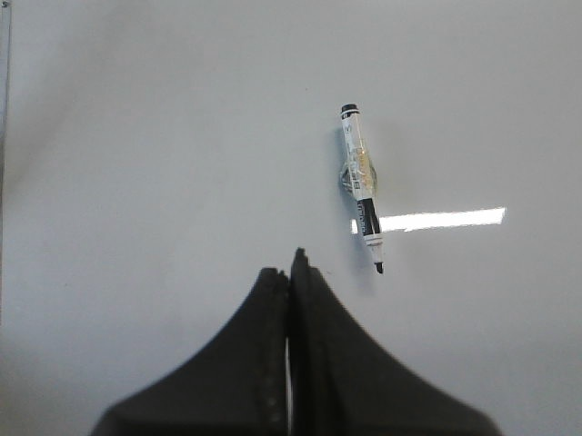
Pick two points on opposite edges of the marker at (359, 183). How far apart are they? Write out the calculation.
Actual span ≈ 13.3 cm
Endpoints: (341, 111), (382, 269)
Span in pixels = √((382 - 341)² + (269 - 111)²) = 163 px
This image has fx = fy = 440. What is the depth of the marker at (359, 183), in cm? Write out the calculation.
Depth = focal length · actual span / span in pixels = 440 · 13.3 / 163 = 35.9 cm
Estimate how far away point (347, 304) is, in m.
0.355
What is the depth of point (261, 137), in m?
0.381
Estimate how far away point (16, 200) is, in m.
0.384
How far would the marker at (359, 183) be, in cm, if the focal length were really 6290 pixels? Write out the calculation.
Depth = focal length · actual span / span in pixels = 6290 · 13.3 / 163 = 513.2 cm
